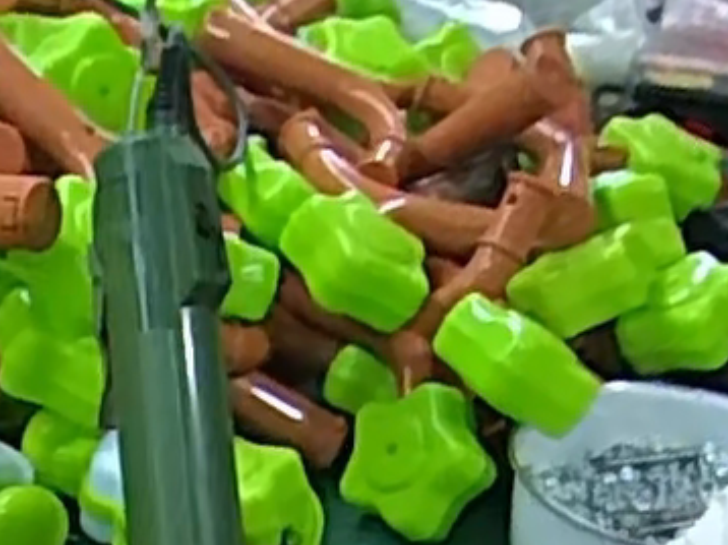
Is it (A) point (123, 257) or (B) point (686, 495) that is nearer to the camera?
(A) point (123, 257)

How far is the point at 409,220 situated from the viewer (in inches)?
28.01

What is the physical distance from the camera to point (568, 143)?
752mm

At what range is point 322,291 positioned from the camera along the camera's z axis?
0.640 meters

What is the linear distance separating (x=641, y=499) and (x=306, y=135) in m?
0.263

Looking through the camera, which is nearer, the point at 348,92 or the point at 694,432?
the point at 694,432

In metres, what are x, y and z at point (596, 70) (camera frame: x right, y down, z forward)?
(0.160, -0.140, 1.041)

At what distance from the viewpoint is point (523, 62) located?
0.755 metres

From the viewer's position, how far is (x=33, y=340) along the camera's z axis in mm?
603

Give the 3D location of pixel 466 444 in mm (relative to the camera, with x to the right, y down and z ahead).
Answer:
(45, 75, 631)

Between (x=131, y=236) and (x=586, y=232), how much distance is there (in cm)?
27.2

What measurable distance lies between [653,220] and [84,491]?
1.007 ft

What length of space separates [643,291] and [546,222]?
5.5cm

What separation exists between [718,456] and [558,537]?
111 millimetres

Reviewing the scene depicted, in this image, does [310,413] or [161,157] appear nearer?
[161,157]

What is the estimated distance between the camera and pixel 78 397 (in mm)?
607

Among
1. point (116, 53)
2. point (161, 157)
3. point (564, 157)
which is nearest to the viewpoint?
point (161, 157)

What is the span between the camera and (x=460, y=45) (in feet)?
2.724

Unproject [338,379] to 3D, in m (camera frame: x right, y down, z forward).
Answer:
(-0.012, 0.052, 0.704)

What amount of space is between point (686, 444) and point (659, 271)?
3.65 inches

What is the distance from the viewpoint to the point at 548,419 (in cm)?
61.8

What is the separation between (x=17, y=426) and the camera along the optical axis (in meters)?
0.700

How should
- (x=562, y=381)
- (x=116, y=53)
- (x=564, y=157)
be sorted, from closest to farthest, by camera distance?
(x=562, y=381)
(x=116, y=53)
(x=564, y=157)
